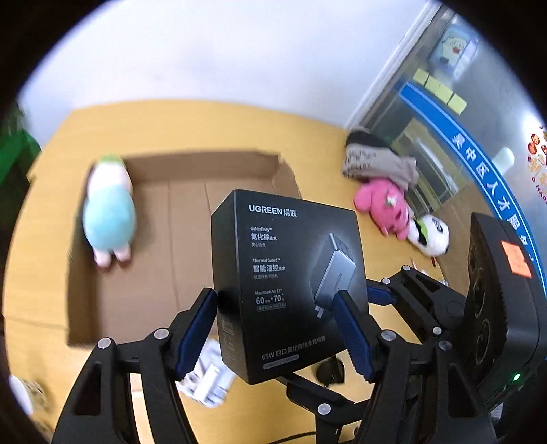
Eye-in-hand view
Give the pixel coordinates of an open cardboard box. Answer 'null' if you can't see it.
column 191, row 212

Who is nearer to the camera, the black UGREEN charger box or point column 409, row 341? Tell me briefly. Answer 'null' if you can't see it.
The black UGREEN charger box is nearer the lens.

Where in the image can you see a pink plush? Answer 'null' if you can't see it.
column 383, row 208

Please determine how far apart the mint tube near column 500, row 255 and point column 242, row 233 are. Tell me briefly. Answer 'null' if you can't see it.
null

